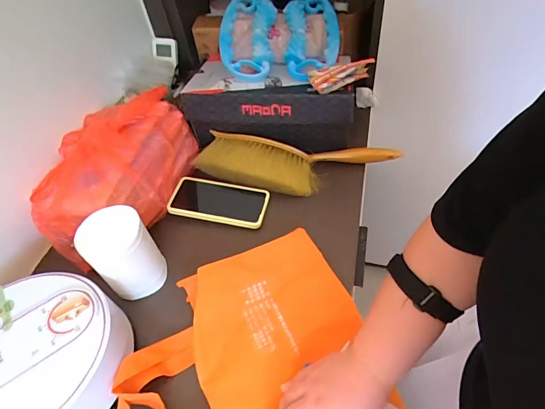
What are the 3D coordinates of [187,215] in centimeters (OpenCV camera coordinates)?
(-14.7, 1.9, 63.6)

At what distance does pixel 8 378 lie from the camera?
0.408 meters

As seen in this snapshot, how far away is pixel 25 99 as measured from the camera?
2.696 feet

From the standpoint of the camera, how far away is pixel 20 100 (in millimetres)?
821

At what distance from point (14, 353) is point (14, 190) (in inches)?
24.04

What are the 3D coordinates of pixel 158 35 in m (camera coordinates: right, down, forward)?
(-0.249, -0.375, 0.816)

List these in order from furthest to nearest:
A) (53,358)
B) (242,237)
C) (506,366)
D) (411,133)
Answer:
1. (411,133)
2. (242,237)
3. (53,358)
4. (506,366)

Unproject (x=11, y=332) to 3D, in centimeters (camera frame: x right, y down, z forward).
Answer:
(-30.1, 14.8, 44.0)

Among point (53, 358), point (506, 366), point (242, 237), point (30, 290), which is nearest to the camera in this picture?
point (506, 366)

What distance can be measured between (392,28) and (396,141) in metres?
0.276

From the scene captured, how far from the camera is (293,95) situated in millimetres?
631

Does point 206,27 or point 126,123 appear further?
point 206,27

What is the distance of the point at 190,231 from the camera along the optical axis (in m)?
0.628

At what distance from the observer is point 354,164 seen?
2.282ft

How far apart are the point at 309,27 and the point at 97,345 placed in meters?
0.658

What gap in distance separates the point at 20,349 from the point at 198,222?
29.1 centimetres

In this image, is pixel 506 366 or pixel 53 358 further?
pixel 53 358

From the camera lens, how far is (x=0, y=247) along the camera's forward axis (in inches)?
35.93

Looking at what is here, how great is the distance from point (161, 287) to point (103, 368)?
13.9 cm

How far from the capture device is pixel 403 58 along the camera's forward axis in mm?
769

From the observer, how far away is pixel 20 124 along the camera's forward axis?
846mm

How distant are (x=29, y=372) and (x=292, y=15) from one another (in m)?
0.711

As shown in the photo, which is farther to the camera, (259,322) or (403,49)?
(403,49)
